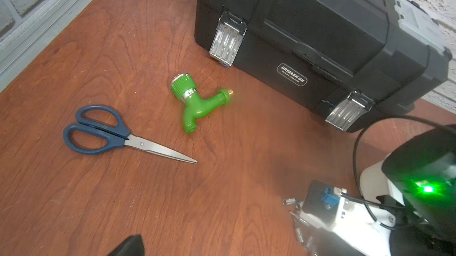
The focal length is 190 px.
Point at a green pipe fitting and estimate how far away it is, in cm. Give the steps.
Position in the image: (198, 107)
Endpoints: (179, 75), (209, 112)
Span in pixels = √((209 - 179)² + (112 - 75)²) = 48 px
Real span ≈ 7.1 cm
Distance from the camera = focal length · real span / span in pixels = 190 · 7.1 / 48 = 28.1 cm
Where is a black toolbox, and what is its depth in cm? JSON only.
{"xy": [310, 25], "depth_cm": 27.9}
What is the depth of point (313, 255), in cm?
27.4
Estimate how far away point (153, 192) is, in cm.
24.5
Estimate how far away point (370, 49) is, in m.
0.275
